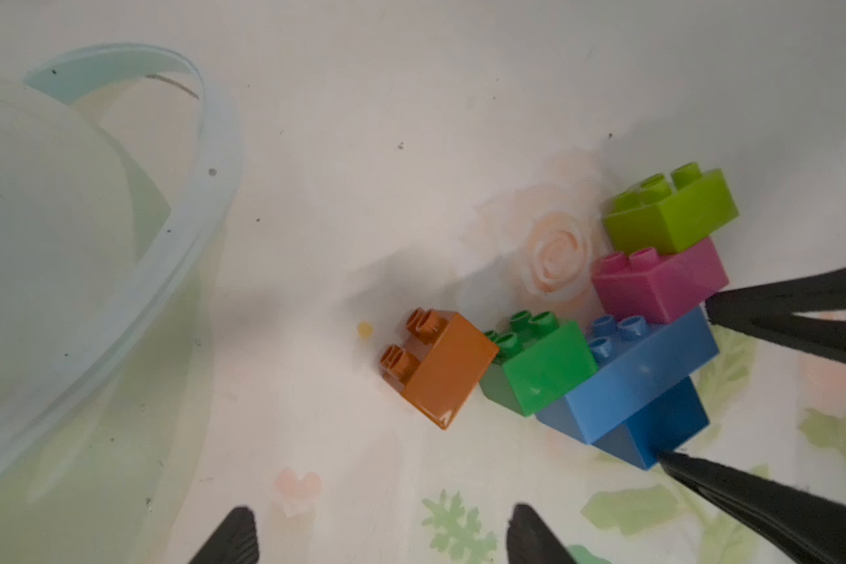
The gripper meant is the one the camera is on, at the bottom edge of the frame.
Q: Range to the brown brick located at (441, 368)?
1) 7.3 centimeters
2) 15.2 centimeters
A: 2)
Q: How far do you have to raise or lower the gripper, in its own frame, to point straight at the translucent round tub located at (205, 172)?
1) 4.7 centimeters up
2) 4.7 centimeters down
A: 1)
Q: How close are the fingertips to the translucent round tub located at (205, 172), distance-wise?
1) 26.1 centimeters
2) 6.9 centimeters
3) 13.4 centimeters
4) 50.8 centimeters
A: 3)
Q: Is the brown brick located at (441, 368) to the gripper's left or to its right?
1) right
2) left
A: 1)
